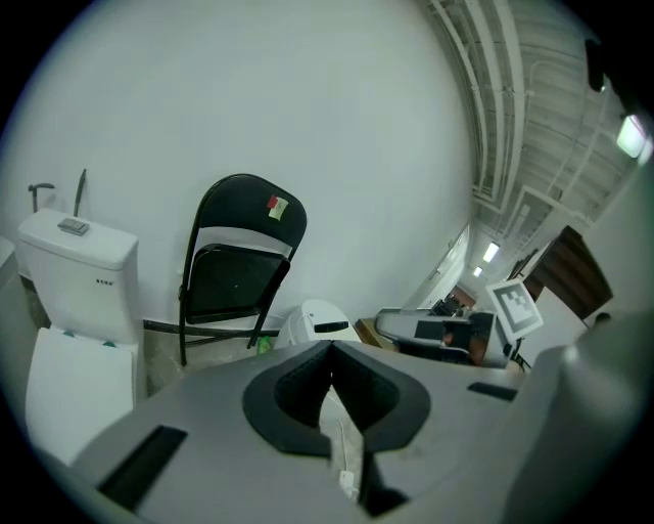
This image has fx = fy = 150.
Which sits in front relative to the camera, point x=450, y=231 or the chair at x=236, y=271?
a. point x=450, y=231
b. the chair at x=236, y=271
b
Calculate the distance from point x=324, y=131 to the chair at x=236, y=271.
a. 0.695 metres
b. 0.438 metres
a
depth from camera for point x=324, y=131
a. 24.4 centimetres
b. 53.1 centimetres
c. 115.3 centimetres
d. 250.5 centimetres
b
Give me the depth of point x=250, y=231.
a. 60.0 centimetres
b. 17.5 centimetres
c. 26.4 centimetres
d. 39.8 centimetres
a
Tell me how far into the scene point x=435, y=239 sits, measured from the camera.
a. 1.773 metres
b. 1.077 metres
a
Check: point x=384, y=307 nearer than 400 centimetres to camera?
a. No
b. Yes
b
